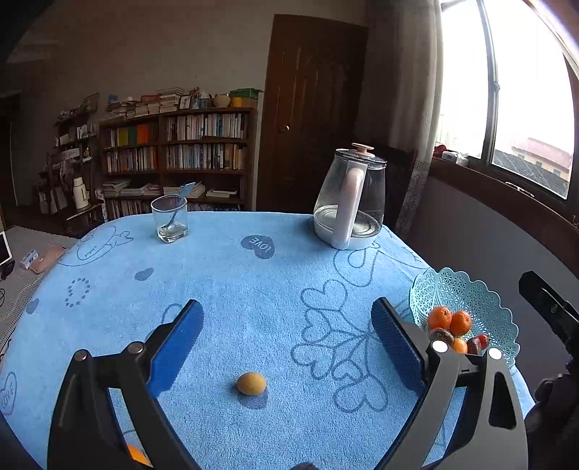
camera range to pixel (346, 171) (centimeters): 38
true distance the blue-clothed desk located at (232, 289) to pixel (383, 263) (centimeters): 28
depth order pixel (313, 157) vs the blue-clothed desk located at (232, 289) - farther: pixel (313, 157)
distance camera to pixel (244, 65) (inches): 57
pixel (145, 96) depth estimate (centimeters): 135
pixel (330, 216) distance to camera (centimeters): 48
